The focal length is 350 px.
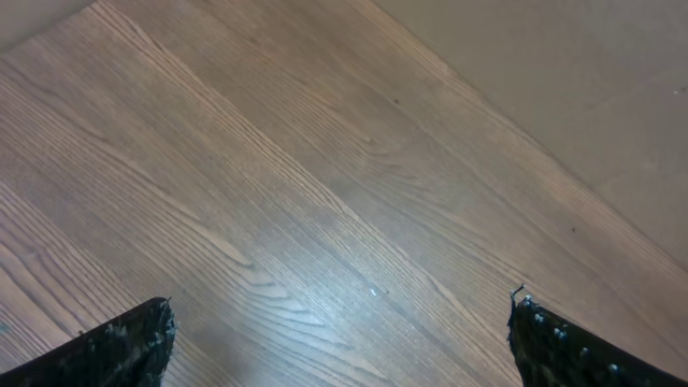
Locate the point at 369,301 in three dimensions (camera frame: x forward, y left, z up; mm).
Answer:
(519, -35, -159)

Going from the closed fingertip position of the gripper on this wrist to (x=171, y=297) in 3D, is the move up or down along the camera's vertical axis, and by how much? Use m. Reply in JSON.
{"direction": "down", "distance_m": 0.100}

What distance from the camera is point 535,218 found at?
649mm

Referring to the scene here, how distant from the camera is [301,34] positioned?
62.5cm

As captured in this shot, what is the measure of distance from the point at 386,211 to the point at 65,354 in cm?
52.1

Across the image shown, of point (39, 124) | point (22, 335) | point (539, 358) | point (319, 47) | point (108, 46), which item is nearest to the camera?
point (539, 358)

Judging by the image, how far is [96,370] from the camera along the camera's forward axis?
2.64 inches

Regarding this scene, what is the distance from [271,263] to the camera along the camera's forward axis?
1.628 ft

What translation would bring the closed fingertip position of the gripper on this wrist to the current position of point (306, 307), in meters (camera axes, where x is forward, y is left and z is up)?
(0.397, 0.053, -0.126)

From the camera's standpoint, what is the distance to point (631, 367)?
0.061m

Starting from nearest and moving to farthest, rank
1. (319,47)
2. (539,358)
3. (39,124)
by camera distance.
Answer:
(539,358), (39,124), (319,47)

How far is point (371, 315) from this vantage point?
51.3cm

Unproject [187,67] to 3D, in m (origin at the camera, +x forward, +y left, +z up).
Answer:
(0.548, 0.249, 0.201)

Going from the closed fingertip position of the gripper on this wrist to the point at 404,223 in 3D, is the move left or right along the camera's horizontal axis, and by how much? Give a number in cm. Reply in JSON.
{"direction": "right", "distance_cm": 9.8}

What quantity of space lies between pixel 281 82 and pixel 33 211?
0.384 m

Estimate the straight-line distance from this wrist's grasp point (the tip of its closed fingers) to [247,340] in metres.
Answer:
0.419

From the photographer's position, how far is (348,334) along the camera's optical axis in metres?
0.497

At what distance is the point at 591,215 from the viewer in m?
0.690

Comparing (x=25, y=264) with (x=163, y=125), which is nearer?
(x=25, y=264)

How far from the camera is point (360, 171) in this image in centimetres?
57.7

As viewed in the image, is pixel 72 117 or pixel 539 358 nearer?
pixel 539 358

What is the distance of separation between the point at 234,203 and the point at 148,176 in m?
0.122

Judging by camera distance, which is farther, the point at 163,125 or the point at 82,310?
the point at 163,125

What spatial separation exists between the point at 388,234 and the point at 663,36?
47.0 centimetres

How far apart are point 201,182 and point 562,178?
0.673 meters

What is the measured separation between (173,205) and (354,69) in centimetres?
38.3

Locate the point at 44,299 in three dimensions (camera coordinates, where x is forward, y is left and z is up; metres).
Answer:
(0.414, 0.360, -0.126)
